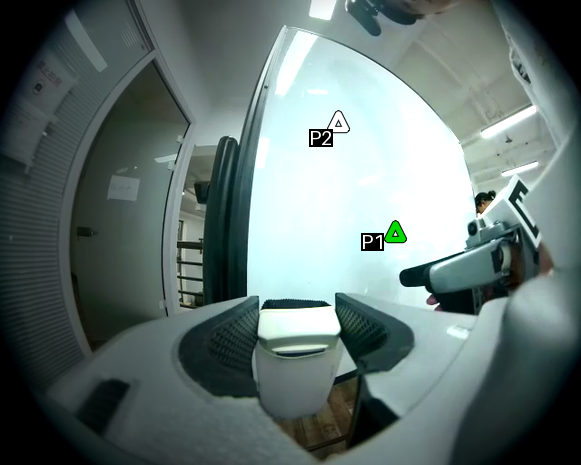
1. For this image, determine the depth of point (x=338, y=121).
16 cm
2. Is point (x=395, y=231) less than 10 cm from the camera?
no
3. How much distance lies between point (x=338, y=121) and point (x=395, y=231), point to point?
18 cm
